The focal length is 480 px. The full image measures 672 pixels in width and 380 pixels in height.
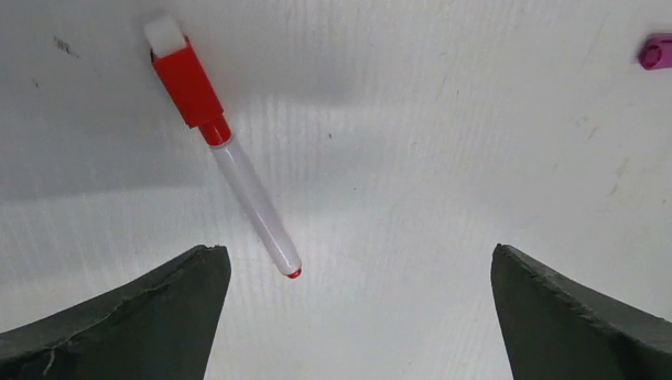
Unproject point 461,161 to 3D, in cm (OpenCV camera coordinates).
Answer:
(5.6, -1.3, 21.1)

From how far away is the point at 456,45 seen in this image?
17.8 cm

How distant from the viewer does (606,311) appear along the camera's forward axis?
0.087 metres

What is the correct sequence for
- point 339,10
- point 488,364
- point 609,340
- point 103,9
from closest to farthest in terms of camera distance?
point 609,340
point 103,9
point 339,10
point 488,364

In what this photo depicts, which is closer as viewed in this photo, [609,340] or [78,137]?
[609,340]

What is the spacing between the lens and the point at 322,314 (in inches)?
9.21

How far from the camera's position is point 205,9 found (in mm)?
143

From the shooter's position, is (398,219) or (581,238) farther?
(581,238)

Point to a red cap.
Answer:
(187, 88)

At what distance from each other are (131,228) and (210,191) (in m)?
0.031

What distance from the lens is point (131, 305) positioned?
0.301ft

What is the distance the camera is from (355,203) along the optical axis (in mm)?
203

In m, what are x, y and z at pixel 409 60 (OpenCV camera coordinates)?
(0.027, -0.048, 0.175)

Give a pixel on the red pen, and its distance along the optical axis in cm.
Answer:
[248,188], 17.9 cm

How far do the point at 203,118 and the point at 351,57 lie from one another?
0.055 m

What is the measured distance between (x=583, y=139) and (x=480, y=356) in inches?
6.27

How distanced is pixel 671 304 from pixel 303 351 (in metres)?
0.324

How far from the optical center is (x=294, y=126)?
0.174 m

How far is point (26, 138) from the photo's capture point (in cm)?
14.6
